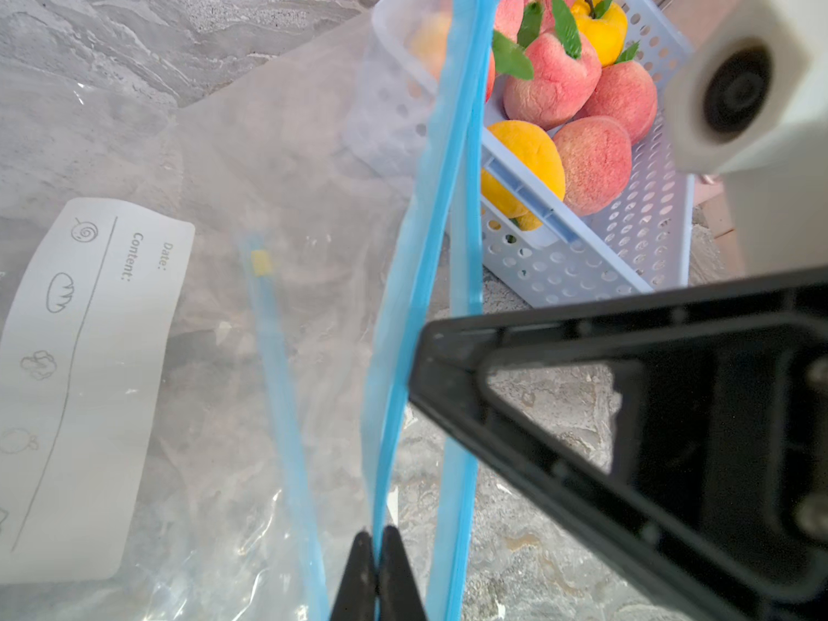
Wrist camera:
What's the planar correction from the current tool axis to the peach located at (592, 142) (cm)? To line the gripper up with the peach located at (592, 142) in its own frame, it should move 16.3 centimetres to the right and 8.4 centimetres up.
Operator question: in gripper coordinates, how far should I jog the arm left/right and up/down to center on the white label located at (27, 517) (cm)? It's 14.0 centimetres to the left and 4.0 centimetres down in the gripper's frame.
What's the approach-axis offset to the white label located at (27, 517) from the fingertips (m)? It's 0.038 metres.
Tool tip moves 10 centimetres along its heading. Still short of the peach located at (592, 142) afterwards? Yes.
